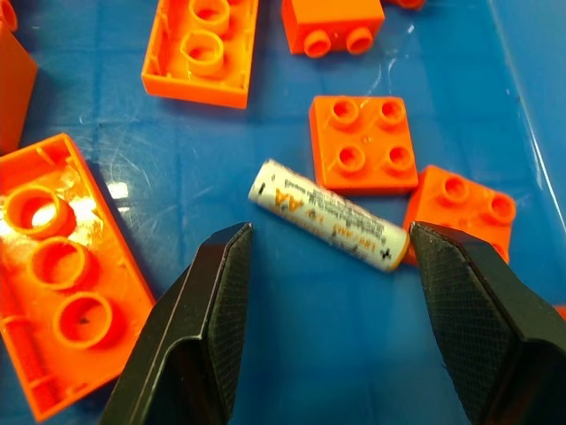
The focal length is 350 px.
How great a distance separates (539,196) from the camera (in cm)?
12.1

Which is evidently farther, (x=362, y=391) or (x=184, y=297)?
(x=362, y=391)

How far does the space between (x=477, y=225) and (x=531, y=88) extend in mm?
69

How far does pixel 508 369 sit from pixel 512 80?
0.395 feet

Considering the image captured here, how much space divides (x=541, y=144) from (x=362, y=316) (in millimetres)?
93

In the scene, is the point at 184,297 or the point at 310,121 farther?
the point at 310,121

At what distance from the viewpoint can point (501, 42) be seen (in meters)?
0.140

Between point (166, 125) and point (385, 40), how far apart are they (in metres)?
0.088

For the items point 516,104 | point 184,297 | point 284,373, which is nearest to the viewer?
point 184,297

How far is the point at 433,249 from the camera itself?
0.285 feet

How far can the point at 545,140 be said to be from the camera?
125 millimetres

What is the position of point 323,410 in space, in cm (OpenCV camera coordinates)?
(1.2, 5.3, 9.2)

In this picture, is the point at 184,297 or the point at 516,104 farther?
the point at 516,104

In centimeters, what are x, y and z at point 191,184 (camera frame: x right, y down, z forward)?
(-2.7, -0.8, 10.7)

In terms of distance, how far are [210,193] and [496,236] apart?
0.286 ft

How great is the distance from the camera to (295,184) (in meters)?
0.099

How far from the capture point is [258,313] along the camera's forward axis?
98mm

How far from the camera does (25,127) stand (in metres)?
0.104

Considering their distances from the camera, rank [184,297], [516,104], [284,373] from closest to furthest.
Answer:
[184,297], [284,373], [516,104]

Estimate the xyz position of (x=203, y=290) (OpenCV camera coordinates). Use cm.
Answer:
(-1.4, 1.5, 6.7)

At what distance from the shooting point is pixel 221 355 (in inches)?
2.56

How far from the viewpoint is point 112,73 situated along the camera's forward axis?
114mm
